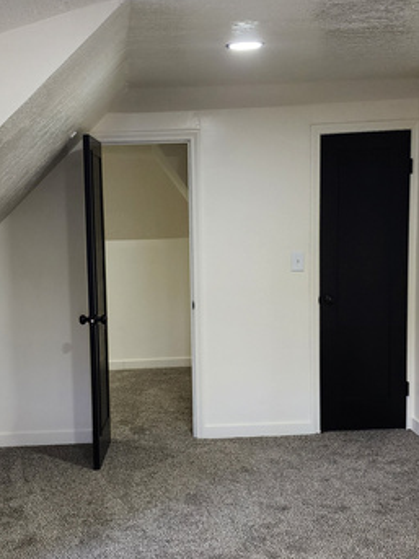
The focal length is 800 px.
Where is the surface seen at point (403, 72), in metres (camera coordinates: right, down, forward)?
(1.06, -1.14, 4.60)

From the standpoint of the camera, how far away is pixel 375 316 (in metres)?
5.18

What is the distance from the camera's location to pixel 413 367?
5195 millimetres

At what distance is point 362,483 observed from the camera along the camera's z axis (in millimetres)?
4249

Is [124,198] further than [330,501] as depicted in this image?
Yes

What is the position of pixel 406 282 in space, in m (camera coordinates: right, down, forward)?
(1.23, 0.03, 5.18)

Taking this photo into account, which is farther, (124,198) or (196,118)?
(124,198)

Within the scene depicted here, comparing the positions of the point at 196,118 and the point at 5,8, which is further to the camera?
the point at 196,118

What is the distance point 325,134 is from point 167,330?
2.93 meters

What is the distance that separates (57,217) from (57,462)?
1.51m

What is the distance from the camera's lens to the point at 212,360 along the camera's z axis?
511cm

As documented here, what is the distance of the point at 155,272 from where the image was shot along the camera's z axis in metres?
7.36

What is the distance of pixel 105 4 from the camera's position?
259cm

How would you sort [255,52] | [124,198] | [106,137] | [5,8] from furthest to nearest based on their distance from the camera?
[124,198], [106,137], [255,52], [5,8]

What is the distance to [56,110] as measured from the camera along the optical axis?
3285mm

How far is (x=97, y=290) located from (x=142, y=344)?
2938mm

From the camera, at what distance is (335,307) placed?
16.9 ft

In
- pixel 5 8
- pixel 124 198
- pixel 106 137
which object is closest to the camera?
pixel 5 8

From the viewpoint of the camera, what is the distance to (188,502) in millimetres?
3988

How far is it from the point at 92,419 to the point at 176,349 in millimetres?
2755

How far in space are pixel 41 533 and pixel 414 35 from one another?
2772mm

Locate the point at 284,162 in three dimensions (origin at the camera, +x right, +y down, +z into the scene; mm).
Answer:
(453, -719, 5047)

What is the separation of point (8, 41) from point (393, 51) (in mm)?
2033
